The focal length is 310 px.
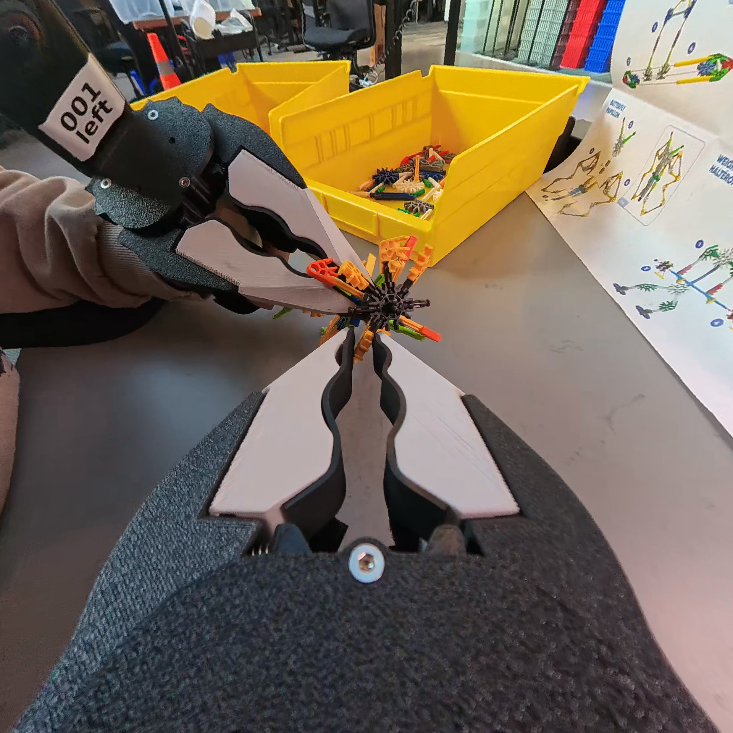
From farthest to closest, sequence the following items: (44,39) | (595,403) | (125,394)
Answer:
(125,394), (595,403), (44,39)

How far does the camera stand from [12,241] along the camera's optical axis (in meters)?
0.24

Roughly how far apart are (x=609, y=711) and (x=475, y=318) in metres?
0.25

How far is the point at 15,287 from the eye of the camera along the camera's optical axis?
25.3 cm

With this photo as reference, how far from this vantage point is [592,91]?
3033 millimetres

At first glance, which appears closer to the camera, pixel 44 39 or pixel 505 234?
pixel 44 39

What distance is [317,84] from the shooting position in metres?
0.41

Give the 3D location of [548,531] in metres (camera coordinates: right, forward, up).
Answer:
(0.036, 0.060, -0.032)

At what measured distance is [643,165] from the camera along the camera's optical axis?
1.022 ft

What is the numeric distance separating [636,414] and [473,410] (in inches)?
7.45

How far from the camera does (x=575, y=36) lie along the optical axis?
345.4 centimetres

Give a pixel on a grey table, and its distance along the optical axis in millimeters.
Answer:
(535,357), 240 millimeters

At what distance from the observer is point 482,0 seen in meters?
4.13

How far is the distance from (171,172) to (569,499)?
8.37 inches

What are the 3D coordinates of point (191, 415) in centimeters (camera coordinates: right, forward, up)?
(-12.7, 22.4, -3.6)

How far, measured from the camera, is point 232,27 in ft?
5.96

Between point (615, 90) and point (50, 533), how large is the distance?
649 millimetres

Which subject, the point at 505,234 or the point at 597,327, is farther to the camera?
the point at 505,234
